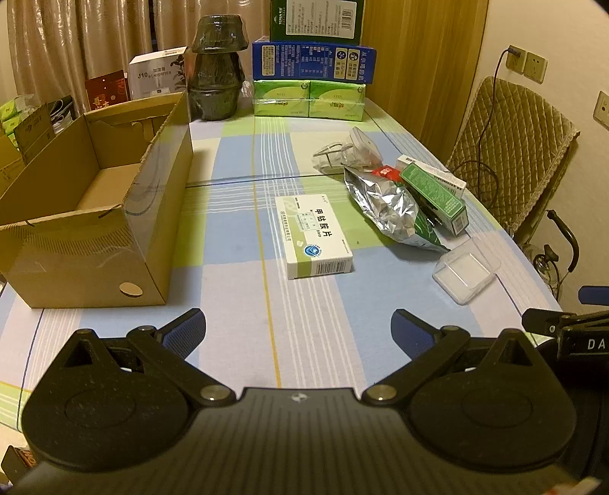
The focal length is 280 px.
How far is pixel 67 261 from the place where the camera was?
199mm

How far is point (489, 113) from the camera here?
73.0cm

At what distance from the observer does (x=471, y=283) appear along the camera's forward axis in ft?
0.99

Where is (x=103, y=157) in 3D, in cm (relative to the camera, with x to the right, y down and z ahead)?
(-38.5, -16.8, 44.5)

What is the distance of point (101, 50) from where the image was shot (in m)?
1.00

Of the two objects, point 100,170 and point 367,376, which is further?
point 100,170

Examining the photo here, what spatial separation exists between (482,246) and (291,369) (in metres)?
0.32

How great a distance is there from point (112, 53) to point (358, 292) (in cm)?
175.4

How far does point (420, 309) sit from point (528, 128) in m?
0.77

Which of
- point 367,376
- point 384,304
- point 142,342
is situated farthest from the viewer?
point 384,304

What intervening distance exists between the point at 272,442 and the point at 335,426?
0.01m

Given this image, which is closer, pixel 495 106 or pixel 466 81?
pixel 495 106

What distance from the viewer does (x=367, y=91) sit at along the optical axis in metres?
0.81

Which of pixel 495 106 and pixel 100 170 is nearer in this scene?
pixel 100 170

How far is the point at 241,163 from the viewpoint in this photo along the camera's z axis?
478 mm

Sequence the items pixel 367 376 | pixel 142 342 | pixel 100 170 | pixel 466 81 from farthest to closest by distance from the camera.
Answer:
1. pixel 466 81
2. pixel 100 170
3. pixel 367 376
4. pixel 142 342

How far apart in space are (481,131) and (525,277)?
713mm

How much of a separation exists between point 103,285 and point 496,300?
1.441 feet

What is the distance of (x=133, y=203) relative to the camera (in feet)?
0.67

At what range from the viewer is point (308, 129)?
0.59m

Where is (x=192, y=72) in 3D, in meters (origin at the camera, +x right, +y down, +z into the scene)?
(-0.250, -0.395, 0.542)

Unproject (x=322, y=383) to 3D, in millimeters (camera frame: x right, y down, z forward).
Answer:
(20, 121, 222)

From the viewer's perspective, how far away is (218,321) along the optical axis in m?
0.26
